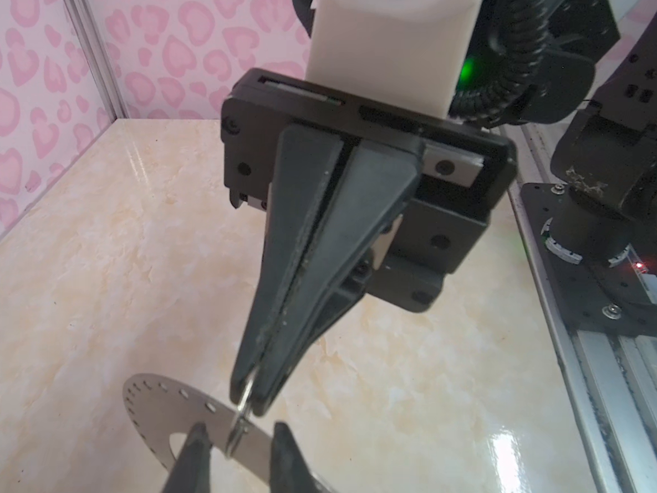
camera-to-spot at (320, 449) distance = 32.5 cm
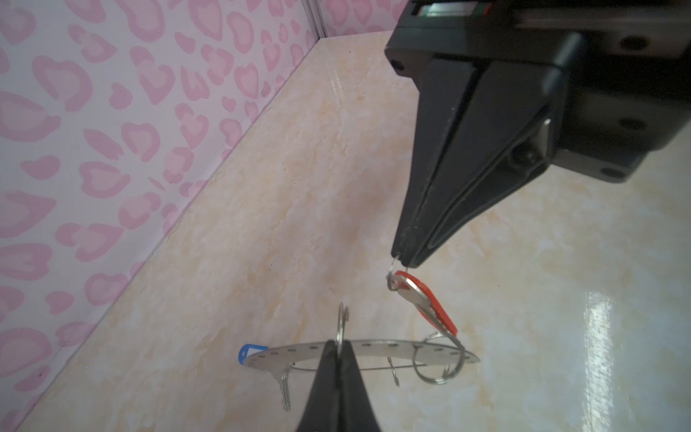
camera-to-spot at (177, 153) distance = 49.0 cm
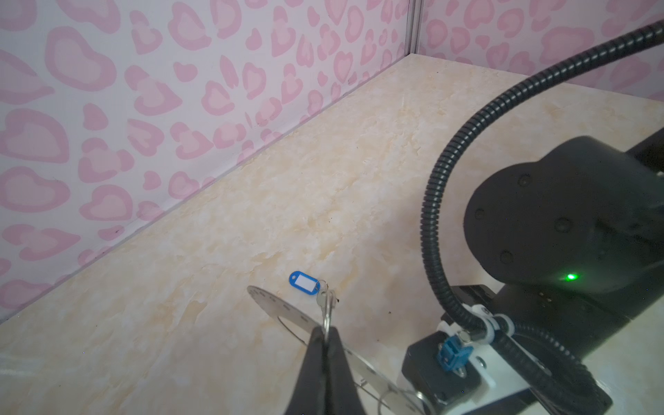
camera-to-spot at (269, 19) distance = 46.1 cm
